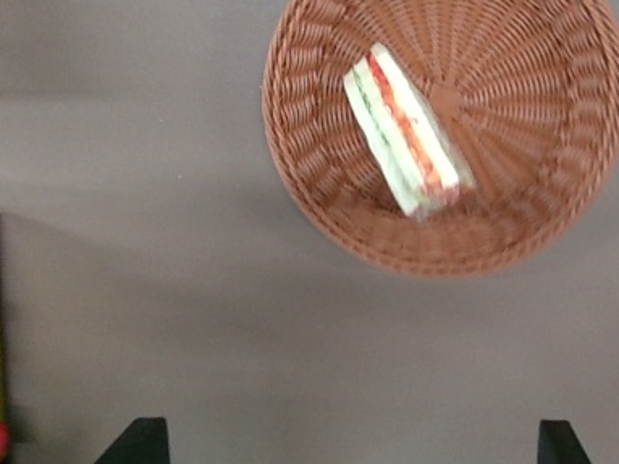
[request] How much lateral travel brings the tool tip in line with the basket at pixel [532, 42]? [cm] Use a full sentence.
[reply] The sideways correction needed to align the end effector with the basket is 12.3 cm to the right.
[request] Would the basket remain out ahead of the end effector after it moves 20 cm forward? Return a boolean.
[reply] true
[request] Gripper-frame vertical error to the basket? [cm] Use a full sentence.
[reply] Measured in the wrist cam image, the basket's vertical distance from the end effector's aim line is 14.6 cm up.
